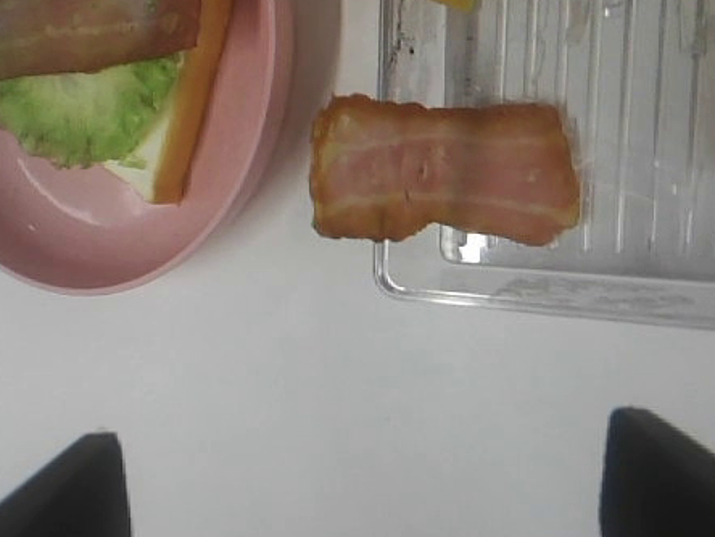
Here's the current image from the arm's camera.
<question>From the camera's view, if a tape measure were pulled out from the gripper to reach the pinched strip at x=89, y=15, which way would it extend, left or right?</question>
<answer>left</answer>
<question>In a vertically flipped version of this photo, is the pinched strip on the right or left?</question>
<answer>left</answer>
